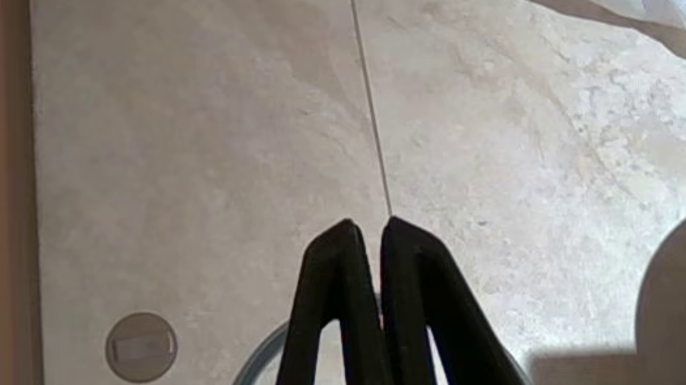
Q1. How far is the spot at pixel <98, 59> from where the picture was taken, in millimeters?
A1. around 798 millimeters

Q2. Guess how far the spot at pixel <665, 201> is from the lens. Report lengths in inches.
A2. around 30.2 inches

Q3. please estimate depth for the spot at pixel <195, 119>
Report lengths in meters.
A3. around 0.779 meters

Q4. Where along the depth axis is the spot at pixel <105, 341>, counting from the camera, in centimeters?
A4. around 69.3 centimeters

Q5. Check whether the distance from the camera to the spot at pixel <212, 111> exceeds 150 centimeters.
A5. no

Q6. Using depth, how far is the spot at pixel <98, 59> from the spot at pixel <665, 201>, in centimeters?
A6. around 52.3 centimeters

